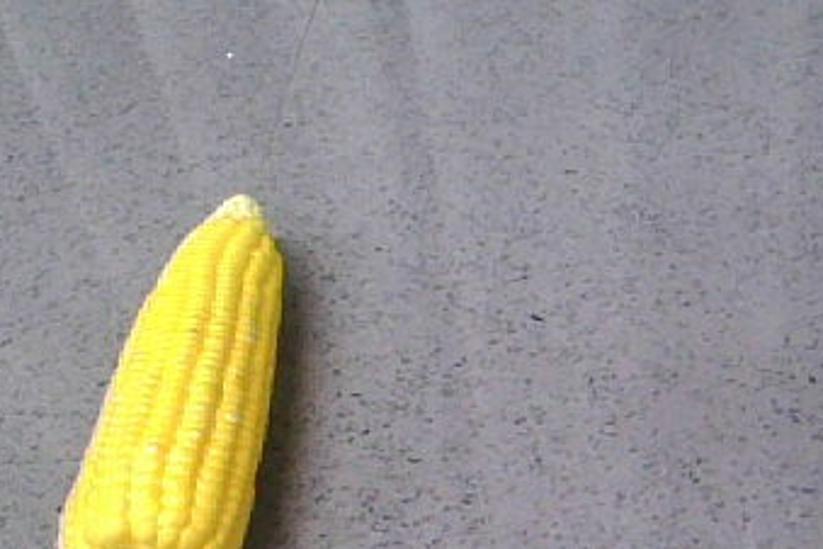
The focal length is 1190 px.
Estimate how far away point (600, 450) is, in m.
0.383
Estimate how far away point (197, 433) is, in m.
0.339
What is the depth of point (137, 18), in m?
0.658
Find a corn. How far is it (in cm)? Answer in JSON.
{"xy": [168, 474], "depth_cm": 32.7}
